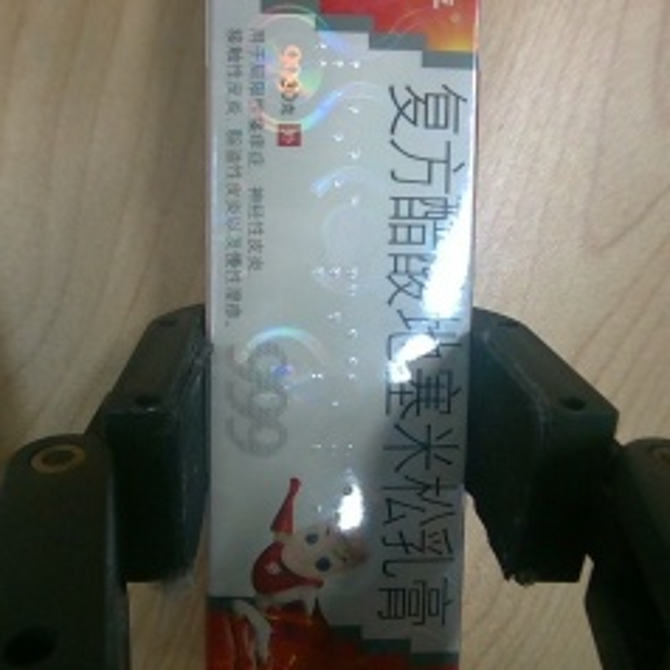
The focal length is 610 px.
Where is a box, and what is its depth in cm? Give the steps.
Location: (344, 99)
Opposite edges: (213, 337), (467, 338)
Size in pixels = √((467 - 213)² + (338 - 337)²) = 254 px
Actual size ≈ 3.7 cm
Distance = focal length × actual size / size in pixels = 610 × 3.7 / 254 = 8.9 cm
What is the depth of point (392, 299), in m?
0.089
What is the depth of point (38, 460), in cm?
7.1
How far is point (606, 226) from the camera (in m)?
0.119
